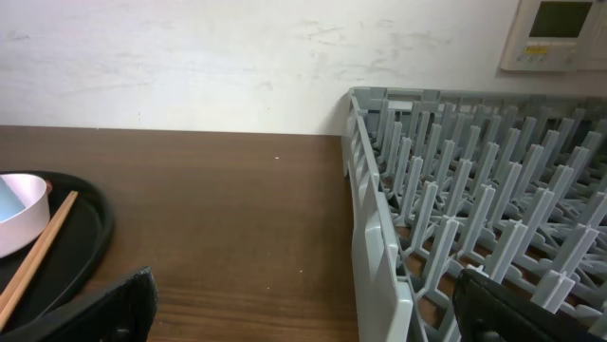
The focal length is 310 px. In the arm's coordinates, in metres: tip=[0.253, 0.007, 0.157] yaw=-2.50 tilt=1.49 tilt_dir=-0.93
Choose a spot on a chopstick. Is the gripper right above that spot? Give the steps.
Chopstick: pixel (24, 275)
Where the gripper would land: below the image
Gap right in the image ≈ -0.255 m
Gap up in the image ≈ 0.135 m
Image right, in the arm's axes = (cos(yaw), sin(yaw)) = (cos(-2.50), sin(-2.50)) = (-0.801, -0.598)
Image up, in the arm's axes = (-sin(yaw), cos(yaw)) = (0.598, -0.801)
Move = gap right × image right + gap up × image up = -0.255 × (-0.801, -0.598) + 0.135 × (0.598, -0.801) = (0.285, 0.044) m
Goal = tip + move = (0.253, 0.007) + (0.285, 0.044) = (0.538, 0.051) m
Length of the move = √(0.285² + 0.044²) = 0.288 m
Lined up (within 0.02 m)? 0.288 ≥ 0.02, so no
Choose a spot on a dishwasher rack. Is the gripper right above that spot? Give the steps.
Dishwasher rack: pixel (513, 164)
Where the gripper would land: below the image
Gap right in the image ≈ 0.229 m
Gap up in the image ≈ 0.223 m
Image right, in the arm's axes = (cos(yaw), sin(yaw)) = (cos(-2.50), sin(-2.50)) = (-0.801, -0.598)
Image up, in the arm's axes = (-sin(yaw), cos(yaw)) = (0.598, -0.801)
Move = gap right × image right + gap up × image up = 0.229 × (-0.801, -0.598) + 0.223 × (0.598, -0.801) = (-0.050, -0.316) m
Goal = tip + move = (0.253, 0.007) + (-0.050, -0.316) = (0.203, -0.309) m
Length of the move = √((-0.050)² + (-0.316)²) = 0.320 m
Lined up (within 0.02 m)? 0.320 ≥ 0.02, so no
